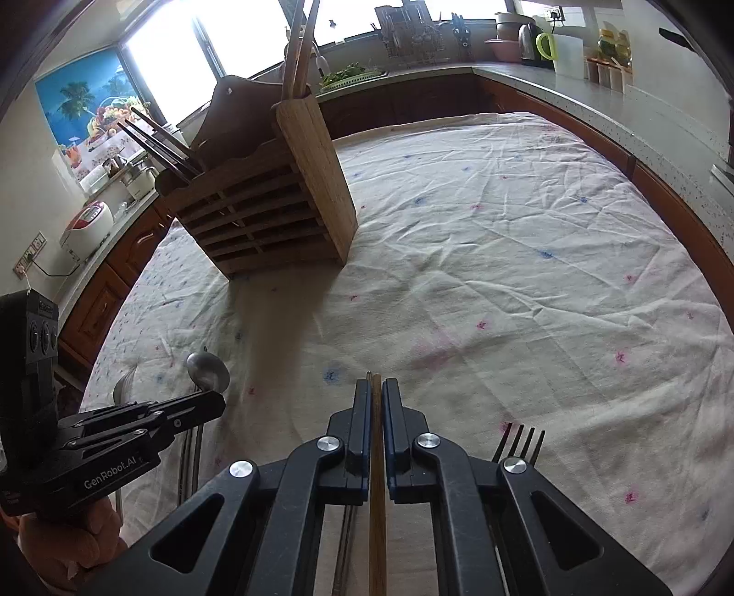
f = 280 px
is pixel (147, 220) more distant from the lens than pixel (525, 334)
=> Yes.
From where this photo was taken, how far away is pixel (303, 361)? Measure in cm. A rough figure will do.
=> 18
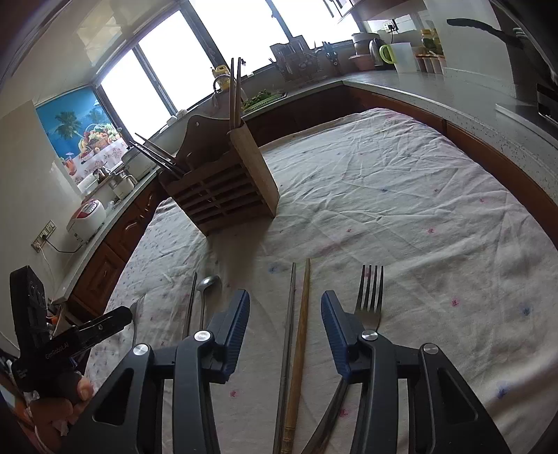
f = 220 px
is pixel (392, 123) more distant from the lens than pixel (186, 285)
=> Yes.
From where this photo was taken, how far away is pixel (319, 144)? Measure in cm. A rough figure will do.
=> 45
